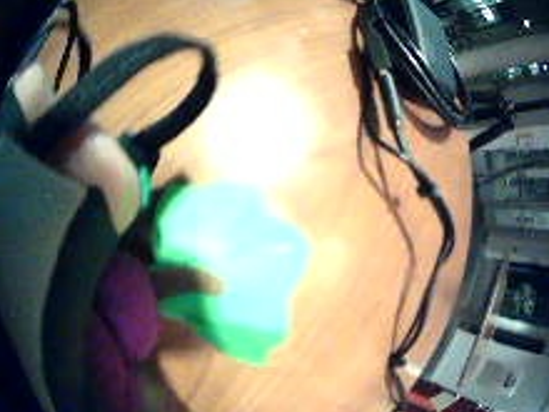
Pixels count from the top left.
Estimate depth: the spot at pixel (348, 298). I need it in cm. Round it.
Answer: approximately 9 centimeters
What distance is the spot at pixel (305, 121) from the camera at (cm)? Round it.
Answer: approximately 8 centimeters
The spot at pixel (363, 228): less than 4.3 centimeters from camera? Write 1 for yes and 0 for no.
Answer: 0
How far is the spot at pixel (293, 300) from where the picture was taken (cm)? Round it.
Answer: approximately 8 centimeters
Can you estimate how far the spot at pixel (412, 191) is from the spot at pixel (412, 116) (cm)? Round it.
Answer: approximately 6 centimeters
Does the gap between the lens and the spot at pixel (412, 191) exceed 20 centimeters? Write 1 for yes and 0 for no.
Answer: 0
